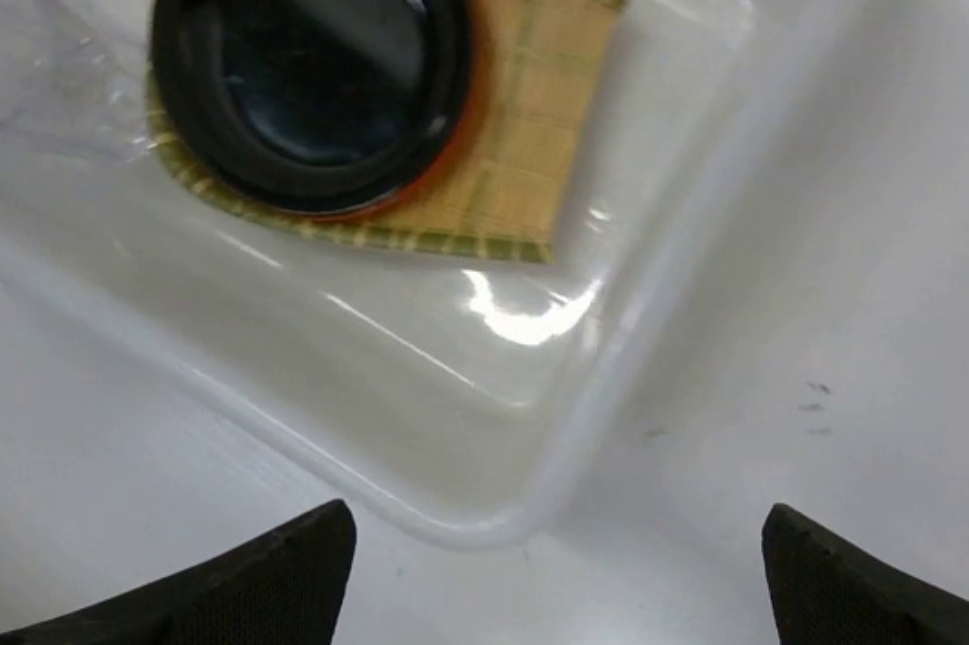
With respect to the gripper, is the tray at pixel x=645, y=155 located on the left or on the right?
right
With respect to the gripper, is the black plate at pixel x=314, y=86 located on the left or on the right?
left
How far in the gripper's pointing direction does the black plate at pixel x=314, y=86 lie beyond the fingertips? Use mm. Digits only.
248
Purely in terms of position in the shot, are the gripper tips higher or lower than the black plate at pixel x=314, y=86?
lower
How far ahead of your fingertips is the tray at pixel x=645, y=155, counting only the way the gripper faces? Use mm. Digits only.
250
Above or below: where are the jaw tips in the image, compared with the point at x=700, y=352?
below
